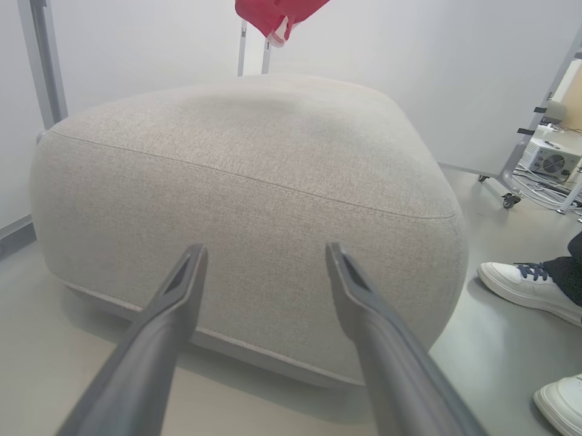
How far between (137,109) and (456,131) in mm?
1216

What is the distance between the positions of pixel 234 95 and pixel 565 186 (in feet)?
6.04

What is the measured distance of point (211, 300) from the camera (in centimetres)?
33.0

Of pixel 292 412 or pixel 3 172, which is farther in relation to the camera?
pixel 3 172

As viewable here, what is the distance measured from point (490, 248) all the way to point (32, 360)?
42.36 inches

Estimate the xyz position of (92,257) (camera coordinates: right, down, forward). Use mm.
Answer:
(-244, 49, 345)

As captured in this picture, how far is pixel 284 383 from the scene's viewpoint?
0.45 metres

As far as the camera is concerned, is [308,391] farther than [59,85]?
No

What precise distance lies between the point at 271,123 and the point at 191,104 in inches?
4.89

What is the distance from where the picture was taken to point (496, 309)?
66.3cm

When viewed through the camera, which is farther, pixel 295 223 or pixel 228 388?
pixel 228 388

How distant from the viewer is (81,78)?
608mm

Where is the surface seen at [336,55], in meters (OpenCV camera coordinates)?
(0.181, -0.645, 1.158)

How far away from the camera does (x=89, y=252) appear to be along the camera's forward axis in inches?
13.44

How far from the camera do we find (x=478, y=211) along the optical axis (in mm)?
1097

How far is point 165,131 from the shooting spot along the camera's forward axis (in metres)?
0.32

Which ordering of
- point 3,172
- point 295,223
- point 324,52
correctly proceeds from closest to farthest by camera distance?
1. point 295,223
2. point 3,172
3. point 324,52

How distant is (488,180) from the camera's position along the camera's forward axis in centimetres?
135.1

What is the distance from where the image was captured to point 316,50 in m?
1.17

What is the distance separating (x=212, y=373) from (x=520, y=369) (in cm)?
53.3

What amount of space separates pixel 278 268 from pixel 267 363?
0.16 m

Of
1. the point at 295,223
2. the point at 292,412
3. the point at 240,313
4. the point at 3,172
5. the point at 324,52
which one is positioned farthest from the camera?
the point at 324,52

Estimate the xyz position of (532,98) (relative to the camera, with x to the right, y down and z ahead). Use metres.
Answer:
(0.878, -0.436, 1.084)
